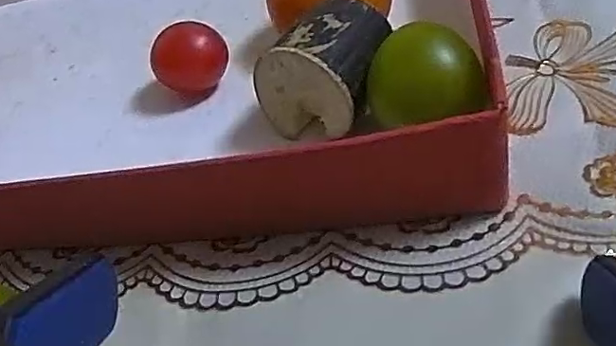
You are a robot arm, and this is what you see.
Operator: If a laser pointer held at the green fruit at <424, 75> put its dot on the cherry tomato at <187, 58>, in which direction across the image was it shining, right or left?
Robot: Left
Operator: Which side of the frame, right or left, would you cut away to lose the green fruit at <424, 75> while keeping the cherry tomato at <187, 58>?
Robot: Right
